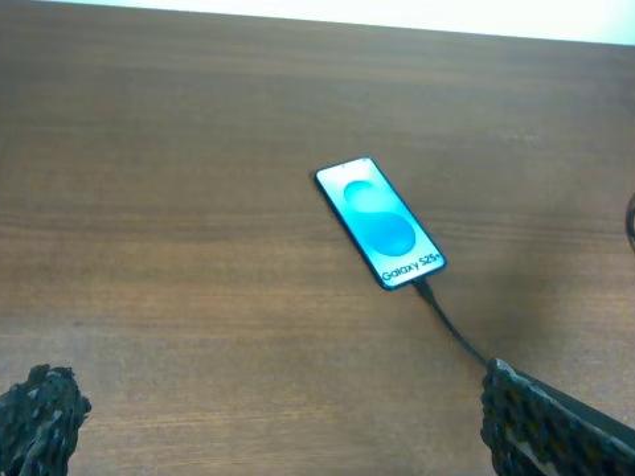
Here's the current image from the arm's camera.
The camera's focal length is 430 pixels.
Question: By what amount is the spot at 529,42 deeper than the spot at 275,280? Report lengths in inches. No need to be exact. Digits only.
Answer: 13

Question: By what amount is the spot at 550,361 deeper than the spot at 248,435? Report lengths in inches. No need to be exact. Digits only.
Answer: 3

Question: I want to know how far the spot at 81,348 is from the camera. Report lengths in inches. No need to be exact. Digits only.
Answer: 13

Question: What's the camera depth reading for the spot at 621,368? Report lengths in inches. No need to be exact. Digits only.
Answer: 16

